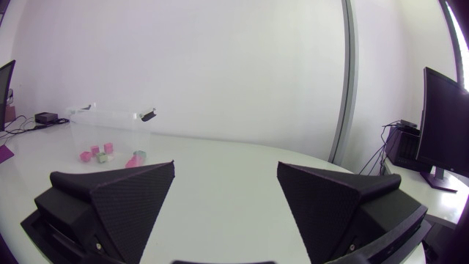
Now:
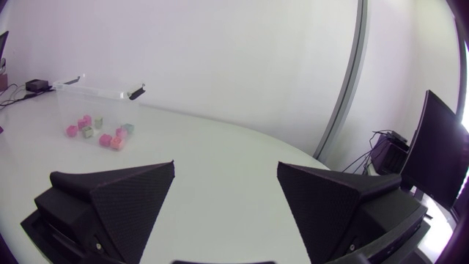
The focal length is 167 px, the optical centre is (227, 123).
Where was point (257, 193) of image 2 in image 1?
[277, 200]
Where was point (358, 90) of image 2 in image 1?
[360, 89]
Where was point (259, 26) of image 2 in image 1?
[255, 44]
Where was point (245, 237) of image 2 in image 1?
[270, 243]
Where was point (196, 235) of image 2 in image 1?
[219, 245]
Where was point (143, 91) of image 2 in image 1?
[154, 114]
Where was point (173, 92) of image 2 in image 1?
[182, 119]
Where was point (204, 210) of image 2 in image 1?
[226, 222]
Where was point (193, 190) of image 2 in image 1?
[212, 204]
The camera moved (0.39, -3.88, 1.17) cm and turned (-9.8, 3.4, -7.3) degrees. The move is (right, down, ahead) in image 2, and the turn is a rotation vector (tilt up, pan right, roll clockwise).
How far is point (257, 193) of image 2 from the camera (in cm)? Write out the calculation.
Same point in image 1: (277, 200)
Lens distortion: too large to triangulate
Depth ≈ 39.7 cm
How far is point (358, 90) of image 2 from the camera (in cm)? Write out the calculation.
Same point in image 1: (360, 89)
Lens distortion: too large to triangulate
Depth ≈ 81.2 cm
